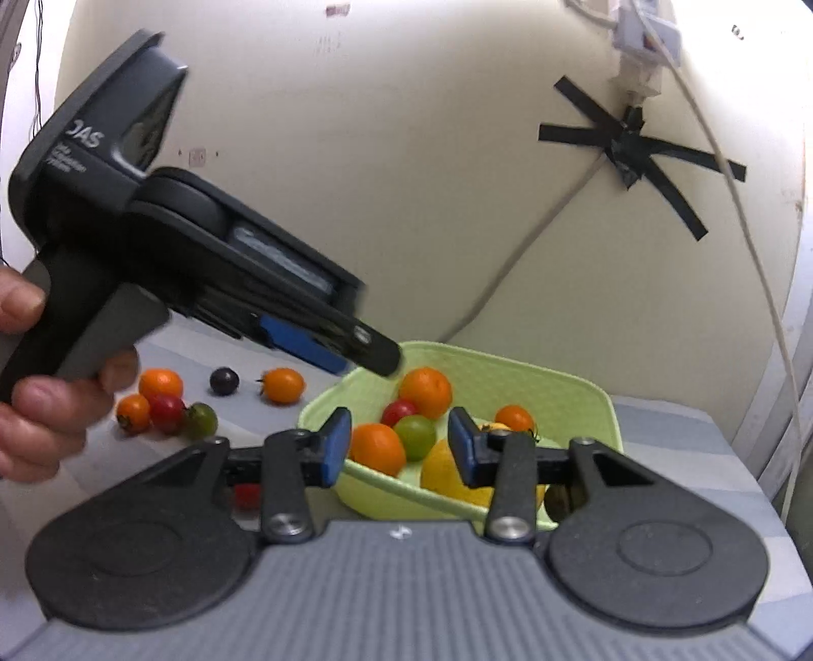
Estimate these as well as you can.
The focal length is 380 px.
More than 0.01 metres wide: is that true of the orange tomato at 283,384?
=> yes
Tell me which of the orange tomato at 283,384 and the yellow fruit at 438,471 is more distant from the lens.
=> the orange tomato
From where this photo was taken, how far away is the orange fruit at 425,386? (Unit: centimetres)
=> 26.7 centimetres
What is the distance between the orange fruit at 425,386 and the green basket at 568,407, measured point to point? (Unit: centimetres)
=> 11.2 centimetres
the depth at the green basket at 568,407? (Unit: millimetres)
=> 261 millimetres
